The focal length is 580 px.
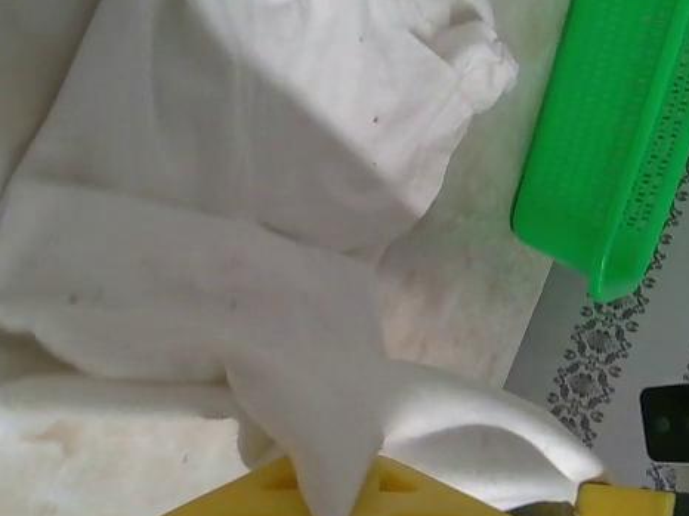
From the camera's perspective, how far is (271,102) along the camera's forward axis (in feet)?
0.858

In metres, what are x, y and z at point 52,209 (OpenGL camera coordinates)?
(-0.095, 0.016, -0.187)

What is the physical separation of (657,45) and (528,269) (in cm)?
26.2

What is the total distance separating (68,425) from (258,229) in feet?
0.377

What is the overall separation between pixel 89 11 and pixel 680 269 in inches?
28.66

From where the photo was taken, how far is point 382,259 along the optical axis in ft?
1.244

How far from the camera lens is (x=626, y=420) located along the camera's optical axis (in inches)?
27.24

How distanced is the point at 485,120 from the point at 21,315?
35.9 centimetres

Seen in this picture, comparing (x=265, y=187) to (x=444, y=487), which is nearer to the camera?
(x=444, y=487)

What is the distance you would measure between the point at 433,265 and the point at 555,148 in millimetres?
166

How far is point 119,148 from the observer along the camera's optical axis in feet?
0.680

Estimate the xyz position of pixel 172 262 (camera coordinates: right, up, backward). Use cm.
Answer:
(-6.7, -0.2, -22.5)

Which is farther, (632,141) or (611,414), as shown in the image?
(611,414)

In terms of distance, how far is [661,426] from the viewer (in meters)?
0.309

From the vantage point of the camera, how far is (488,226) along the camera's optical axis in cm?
51.3

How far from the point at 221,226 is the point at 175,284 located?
3.8 cm

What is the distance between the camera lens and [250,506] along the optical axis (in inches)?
2.86

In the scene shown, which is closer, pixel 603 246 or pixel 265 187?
pixel 265 187

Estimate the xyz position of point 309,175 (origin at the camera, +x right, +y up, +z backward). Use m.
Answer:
(-0.018, 0.042, -0.296)

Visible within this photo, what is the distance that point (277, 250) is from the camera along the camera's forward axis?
0.282m

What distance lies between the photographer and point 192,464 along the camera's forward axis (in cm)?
28.9

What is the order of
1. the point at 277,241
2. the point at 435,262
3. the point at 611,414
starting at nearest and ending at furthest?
the point at 277,241 < the point at 435,262 < the point at 611,414

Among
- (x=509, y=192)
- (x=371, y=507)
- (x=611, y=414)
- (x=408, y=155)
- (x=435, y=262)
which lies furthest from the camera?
(x=611, y=414)
